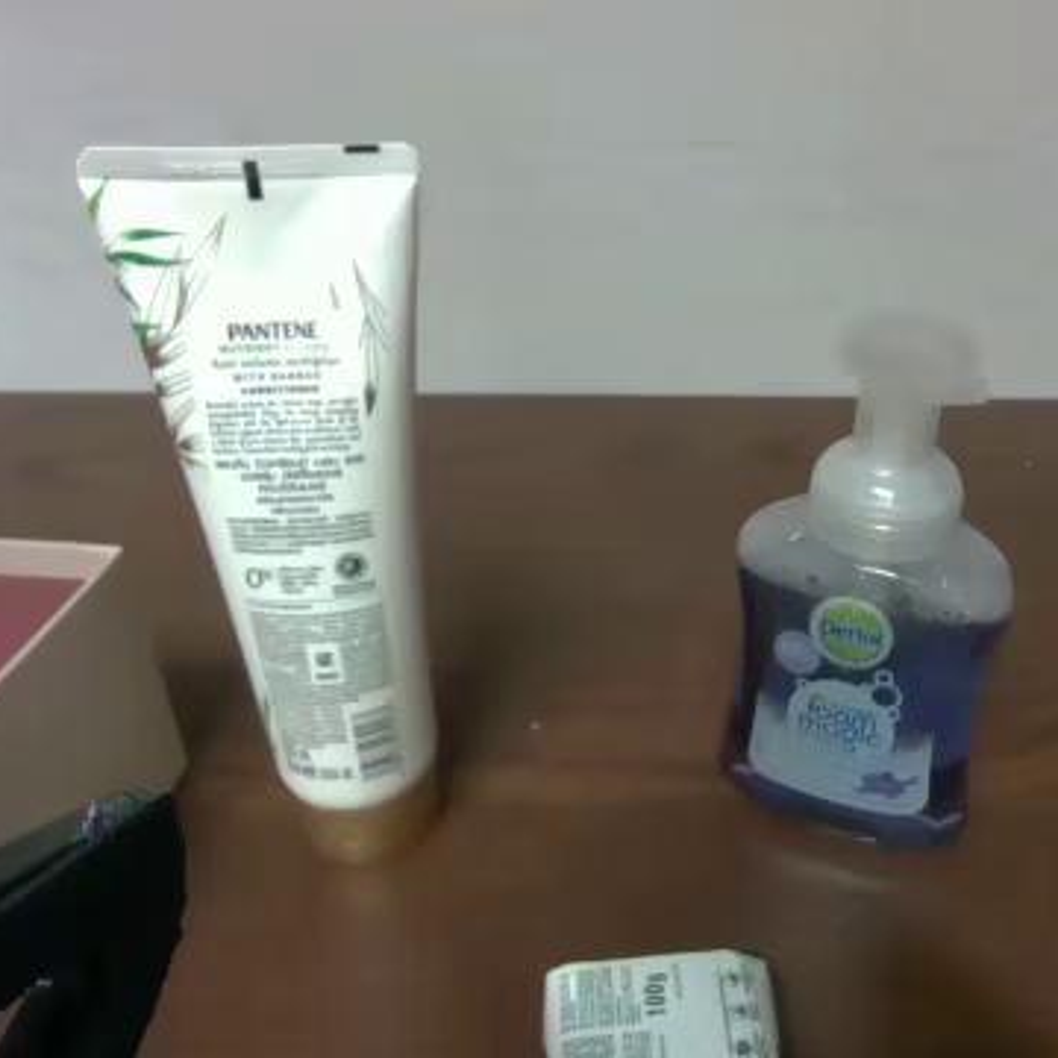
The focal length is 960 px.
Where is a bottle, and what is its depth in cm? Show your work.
Pixel: (871, 574)
Edges: (742, 570), (1009, 589)
Apparent span = sqrt((1009 - 742)^2 + (589 - 570)^2) = 268 px
Physical span: about 7.6 cm
Depth = focal length * physical span / apparent span = 960 * 7.6 / 268 = 27.2 cm
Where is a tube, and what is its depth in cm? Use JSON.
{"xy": [260, 236], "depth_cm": 21.9}
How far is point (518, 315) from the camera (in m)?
0.578
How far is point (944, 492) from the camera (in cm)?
26.7
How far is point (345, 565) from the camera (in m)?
0.253
